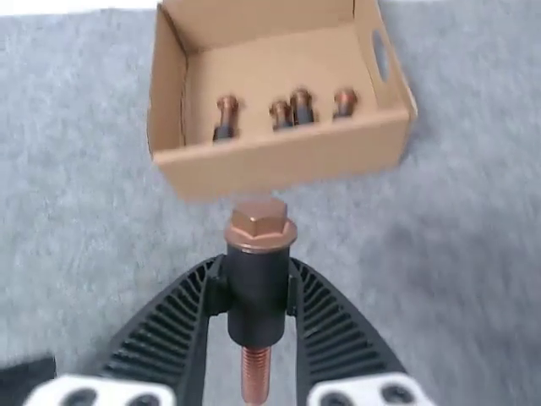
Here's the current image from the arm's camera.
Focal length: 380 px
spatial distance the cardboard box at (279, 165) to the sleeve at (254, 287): 0.197m
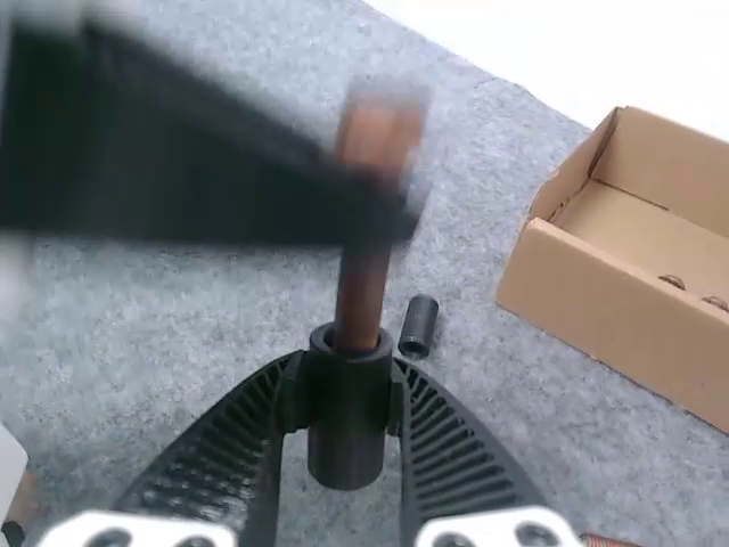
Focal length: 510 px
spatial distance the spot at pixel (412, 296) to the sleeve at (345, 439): 0.205m
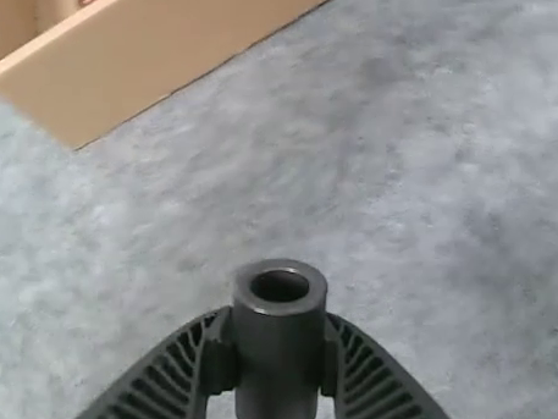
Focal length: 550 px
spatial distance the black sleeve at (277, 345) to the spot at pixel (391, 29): 0.222m
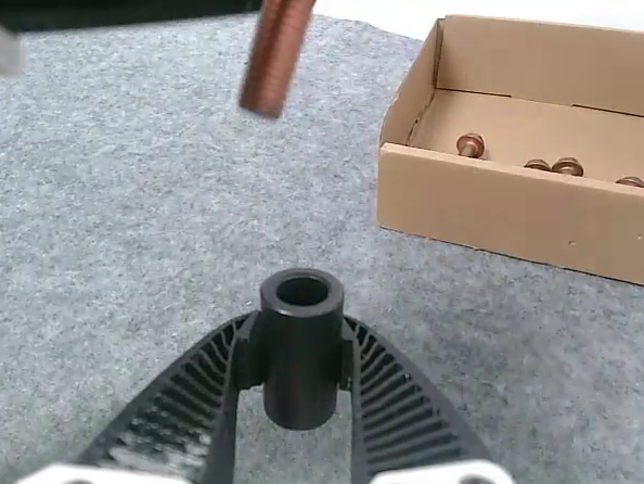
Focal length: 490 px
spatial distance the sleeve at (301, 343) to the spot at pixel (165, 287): 0.218m
